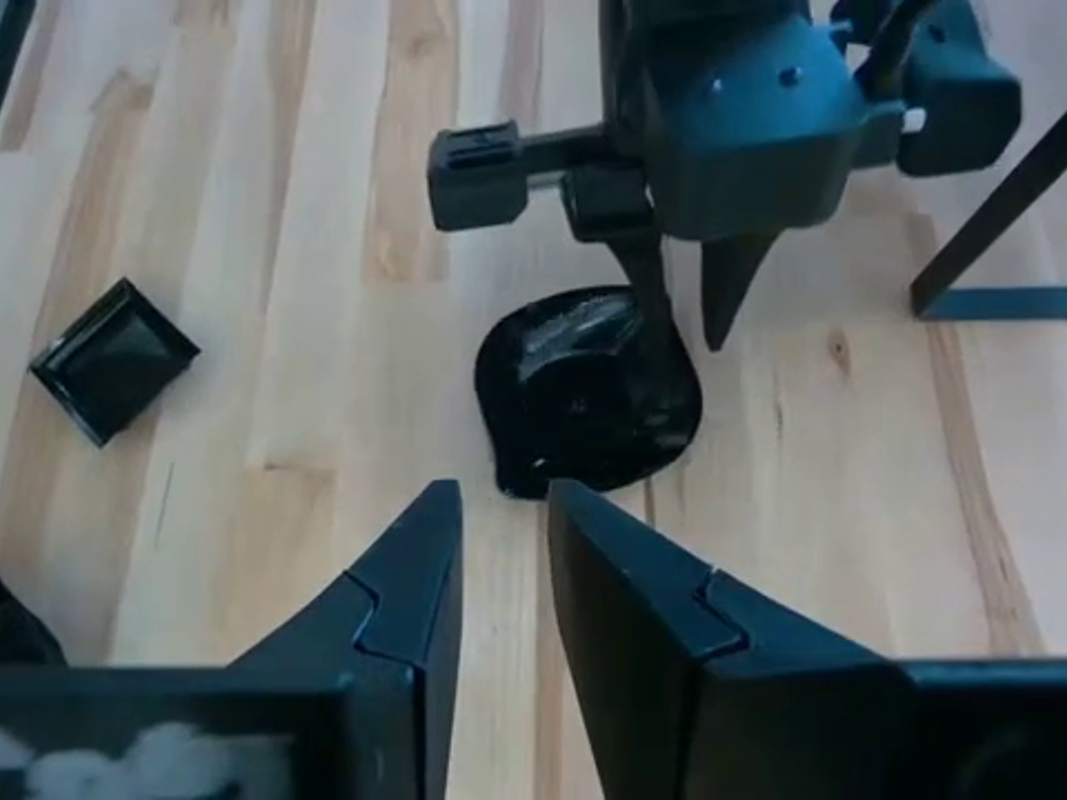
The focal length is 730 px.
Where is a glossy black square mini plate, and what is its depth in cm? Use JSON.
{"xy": [116, 356], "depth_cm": 34.1}
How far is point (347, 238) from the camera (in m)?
0.358
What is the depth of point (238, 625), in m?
0.298
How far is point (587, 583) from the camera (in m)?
0.086
